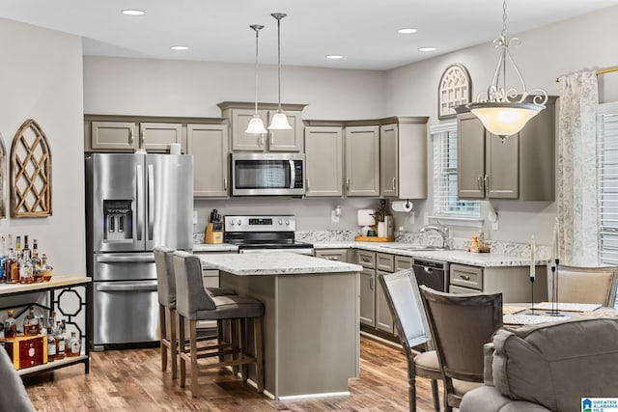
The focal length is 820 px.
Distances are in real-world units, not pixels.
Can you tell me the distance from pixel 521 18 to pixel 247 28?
83.7 inches

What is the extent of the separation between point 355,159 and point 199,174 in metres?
1.61

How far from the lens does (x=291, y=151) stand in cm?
824

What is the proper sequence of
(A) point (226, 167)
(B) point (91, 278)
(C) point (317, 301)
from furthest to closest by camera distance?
1. (A) point (226, 167)
2. (B) point (91, 278)
3. (C) point (317, 301)

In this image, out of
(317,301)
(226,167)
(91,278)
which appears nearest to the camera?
(317,301)

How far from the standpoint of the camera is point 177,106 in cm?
811

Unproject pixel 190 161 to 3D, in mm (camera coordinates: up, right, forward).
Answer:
(402, -1070, 7438)

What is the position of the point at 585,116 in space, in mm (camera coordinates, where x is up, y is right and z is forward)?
(630, 1940, 5766)

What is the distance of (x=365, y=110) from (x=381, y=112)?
196 millimetres

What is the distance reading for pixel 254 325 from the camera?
18.4 ft

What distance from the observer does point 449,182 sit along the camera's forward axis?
307 inches

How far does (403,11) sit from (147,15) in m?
1.88

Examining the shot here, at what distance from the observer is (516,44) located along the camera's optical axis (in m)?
6.67

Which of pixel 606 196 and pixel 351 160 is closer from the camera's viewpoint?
pixel 606 196

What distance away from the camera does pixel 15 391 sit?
252 centimetres

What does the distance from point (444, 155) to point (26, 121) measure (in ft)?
12.4

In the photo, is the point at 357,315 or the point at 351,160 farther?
the point at 351,160

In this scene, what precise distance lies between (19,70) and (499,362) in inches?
202

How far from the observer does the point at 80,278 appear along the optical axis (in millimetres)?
6293

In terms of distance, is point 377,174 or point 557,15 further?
point 377,174

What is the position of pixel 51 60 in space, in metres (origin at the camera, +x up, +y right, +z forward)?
(1.19, -2.10, 6.71)

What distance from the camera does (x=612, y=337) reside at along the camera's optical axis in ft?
8.32

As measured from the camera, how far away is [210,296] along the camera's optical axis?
5.45 meters
